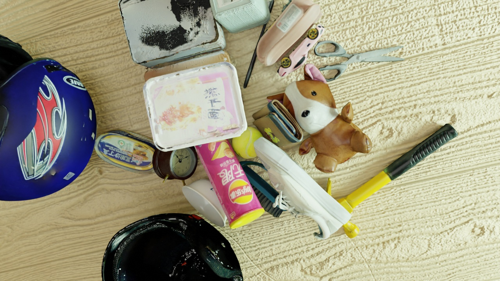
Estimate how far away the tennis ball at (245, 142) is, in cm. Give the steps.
Edge pixels: (248, 126), (248, 158)
Physical size across the line of sight ≈ 6.6 cm
Apparent size = 158 - 126 = 32 px
Focal length ≈ 360 px
Distance = focal length · physical size / apparent size = 360 · 6.6 / 32 = 74.2 cm
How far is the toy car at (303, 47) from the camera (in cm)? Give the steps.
Edge pixels: (324, 28), (279, 75)
Physical size across the line of sight ≈ 12.6 cm
Apparent size = √((324 - 279)² + (75 - 28)²) = 65 px
Distance = focal length · physical size / apparent size = 360 · 12.6 / 65 = 69.8 cm
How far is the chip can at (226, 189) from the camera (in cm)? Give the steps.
Edge pixels: (211, 142), (248, 224)
Physical size across the line of sight ≈ 17.4 cm
Apparent size = √((248 - 211)² + (224 - 142)²) = 90 px
Distance = focal length · physical size / apparent size = 360 · 17.4 / 90 = 69.6 cm
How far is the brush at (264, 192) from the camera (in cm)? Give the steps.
Edge pixels: (248, 160), (278, 217)
Physical size across the line of sight ≈ 13.4 cm
Apparent size = √((278 - 248)² + (217 - 160)²) = 64 px
Distance = focal length · physical size / apparent size = 360 · 13.4 / 64 = 75.4 cm
